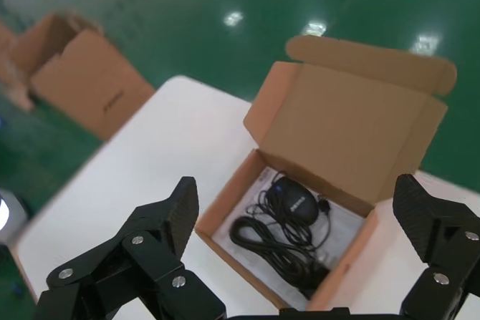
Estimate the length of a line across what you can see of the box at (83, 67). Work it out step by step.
Physical size ≈ 27.0 cm
Edge pixels: (50, 102), (108, 42)
Size in pixels = √((108 − 50)² + (102 − 42)²) = 83 px
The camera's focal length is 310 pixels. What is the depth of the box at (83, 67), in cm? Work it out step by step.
Distance from the camera = focal length × physical size ÷ size in pixels = 310 × 27.0 ÷ 83 = 100.8 cm
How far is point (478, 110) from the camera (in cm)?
130.8
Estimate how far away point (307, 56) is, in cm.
54.9
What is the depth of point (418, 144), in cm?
41.4
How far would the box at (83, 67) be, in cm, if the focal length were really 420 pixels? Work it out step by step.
Distance from the camera = focal length × physical size ÷ size in pixels = 420 × 27.0 ÷ 83 = 136.6 cm
